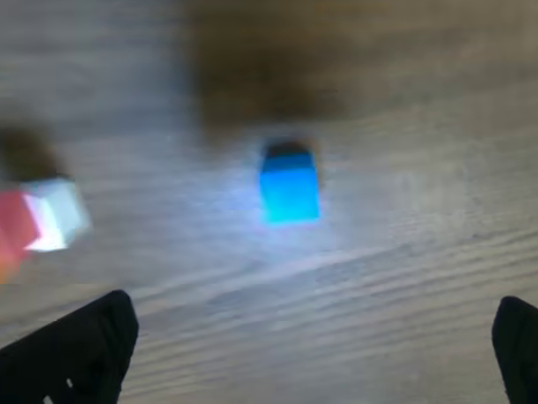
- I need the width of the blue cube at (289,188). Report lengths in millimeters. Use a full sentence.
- Measured across, the blue cube at (289,188) comes to 26 mm.
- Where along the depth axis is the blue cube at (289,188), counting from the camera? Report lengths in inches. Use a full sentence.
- Looking through the camera, the blue cube at (289,188) is about 6.7 in away.
